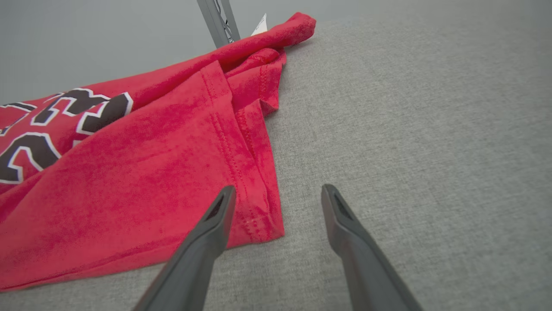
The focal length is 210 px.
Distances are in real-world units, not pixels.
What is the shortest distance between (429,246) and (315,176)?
0.205 ft

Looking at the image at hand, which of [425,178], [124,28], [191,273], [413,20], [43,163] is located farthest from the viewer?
[124,28]

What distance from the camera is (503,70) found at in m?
0.155

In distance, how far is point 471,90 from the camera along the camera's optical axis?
0.148 metres

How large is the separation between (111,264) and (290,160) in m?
0.112

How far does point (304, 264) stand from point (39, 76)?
81.2 centimetres

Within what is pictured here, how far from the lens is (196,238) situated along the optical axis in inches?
2.91

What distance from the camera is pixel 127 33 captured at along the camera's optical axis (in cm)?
49.1

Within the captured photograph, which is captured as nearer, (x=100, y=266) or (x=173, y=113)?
(x=100, y=266)

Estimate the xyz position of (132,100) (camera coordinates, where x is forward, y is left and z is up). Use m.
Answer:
(0.155, 0.104, 0.039)

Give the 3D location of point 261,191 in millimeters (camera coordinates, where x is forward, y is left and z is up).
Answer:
(117, 7, -21)

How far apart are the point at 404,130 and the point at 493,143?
0.047m

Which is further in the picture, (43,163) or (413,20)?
(413,20)

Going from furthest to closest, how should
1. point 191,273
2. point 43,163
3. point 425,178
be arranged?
1. point 43,163
2. point 425,178
3. point 191,273

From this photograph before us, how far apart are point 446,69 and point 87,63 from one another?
2.405 ft

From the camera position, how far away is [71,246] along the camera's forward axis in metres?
0.114

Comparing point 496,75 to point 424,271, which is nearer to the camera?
point 424,271

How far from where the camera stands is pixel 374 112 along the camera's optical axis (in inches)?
5.88

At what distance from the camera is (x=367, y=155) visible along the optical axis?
0.128 meters

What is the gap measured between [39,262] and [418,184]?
21.2 centimetres

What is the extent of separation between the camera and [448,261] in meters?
0.090

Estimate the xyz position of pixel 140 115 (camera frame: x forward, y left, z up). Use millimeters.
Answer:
(143, 90, 26)

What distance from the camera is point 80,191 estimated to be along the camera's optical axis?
0.124 meters
